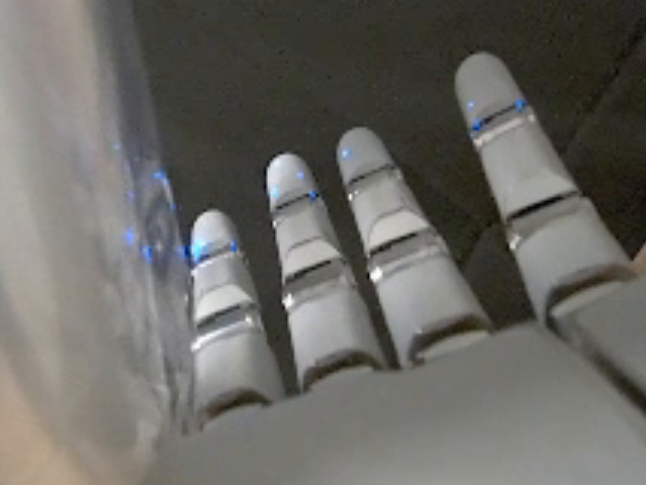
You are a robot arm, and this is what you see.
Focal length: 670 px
**Question:** At what distance from the camera does the spot at pixel (204, 177) appear?
1) 22.7cm
2) 36.3cm
3) 58.2cm
**Answer:** 3

**Question:** What distance is the spot at pixel (298, 43) from the camera at?
1) 65.4cm
2) 14.4cm
3) 30.7cm
4) 6.7cm
**Answer:** 1

**Question:** How far does the spot at pixel (583, 28) lie from the point of view of this shot?
1) 131.9cm
2) 71.6cm
**Answer:** 2

**Question:** Give the depth of the spot at pixel (174, 31) relative to the camera.
1) 63.6cm
2) 36.5cm
3) 21.0cm
4) 110.7cm
**Answer:** 1

